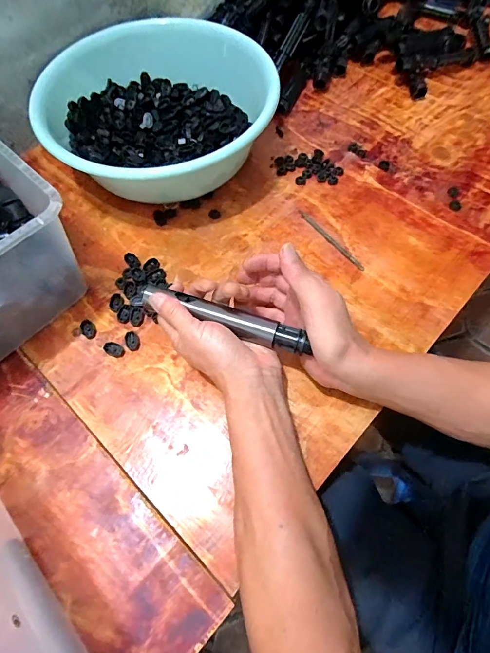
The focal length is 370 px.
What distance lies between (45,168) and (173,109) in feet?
0.69

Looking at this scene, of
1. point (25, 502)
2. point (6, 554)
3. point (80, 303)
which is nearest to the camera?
point (6, 554)

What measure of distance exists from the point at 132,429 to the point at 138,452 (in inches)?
0.94

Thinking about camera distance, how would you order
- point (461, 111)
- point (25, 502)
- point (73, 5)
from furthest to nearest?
point (461, 111)
point (73, 5)
point (25, 502)

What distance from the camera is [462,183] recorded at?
1.655 ft

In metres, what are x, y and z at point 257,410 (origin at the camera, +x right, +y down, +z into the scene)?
(0.011, 0.073, 0.318)

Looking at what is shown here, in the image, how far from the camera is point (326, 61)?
585 mm

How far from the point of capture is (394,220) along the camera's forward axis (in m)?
0.48

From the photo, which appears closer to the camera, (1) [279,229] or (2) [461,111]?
(1) [279,229]

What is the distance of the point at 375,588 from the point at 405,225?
16.36 inches

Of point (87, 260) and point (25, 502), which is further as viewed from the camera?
point (87, 260)

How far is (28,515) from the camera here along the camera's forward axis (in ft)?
1.12

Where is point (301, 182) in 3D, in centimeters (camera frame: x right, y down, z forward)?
(7.8, -20.0, 50.8)

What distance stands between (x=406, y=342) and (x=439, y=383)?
0.09 m

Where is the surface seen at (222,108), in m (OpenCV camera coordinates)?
(-0.034, -0.328, 0.551)

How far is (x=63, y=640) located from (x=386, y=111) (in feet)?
2.44

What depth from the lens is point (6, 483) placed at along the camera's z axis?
35.2cm

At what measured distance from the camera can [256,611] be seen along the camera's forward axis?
0.27m

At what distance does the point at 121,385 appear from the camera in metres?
0.40

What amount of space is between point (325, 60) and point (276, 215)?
1.013 feet

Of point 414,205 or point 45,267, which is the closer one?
point 45,267

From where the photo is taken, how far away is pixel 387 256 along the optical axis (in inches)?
17.85

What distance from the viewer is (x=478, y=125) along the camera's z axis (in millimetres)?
549
